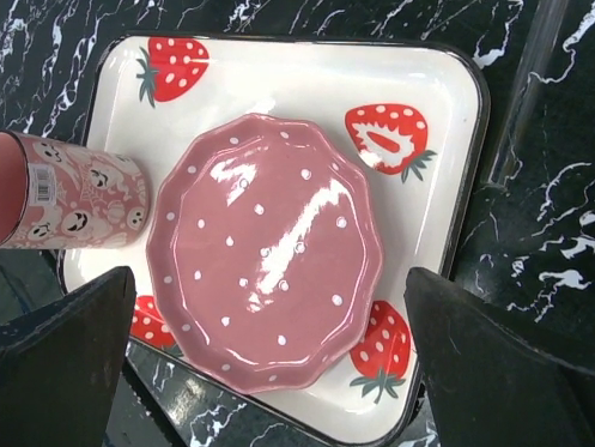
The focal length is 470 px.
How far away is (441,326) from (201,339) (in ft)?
0.894

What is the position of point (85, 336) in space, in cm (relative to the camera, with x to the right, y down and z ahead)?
(-5.0, 2.7, 10.8)

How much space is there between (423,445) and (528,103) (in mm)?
217

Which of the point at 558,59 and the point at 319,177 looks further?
the point at 319,177

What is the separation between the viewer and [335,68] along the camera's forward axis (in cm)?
32.8

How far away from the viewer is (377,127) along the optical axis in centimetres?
31.7

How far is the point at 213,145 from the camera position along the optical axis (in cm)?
35.8

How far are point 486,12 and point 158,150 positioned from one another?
27.5cm

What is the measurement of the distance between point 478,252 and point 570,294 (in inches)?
2.06

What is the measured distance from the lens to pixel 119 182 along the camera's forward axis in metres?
0.375

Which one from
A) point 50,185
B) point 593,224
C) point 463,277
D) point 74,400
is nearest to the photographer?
point 74,400

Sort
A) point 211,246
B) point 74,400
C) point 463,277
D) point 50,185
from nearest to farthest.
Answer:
point 74,400 < point 463,277 < point 50,185 < point 211,246

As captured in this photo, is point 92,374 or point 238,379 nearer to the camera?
point 92,374

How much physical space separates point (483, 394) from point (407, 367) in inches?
8.06

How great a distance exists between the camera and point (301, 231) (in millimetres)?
329

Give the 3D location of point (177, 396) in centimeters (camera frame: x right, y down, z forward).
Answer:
(-10.1, 14.5, 39.2)

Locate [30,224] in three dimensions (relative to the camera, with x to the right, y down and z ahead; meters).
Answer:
(-0.185, 0.001, 0.314)

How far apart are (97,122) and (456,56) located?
12.83 inches

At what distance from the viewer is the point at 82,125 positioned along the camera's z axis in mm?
466

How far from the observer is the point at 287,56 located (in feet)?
1.129

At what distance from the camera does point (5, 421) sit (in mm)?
76

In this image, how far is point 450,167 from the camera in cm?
28.8
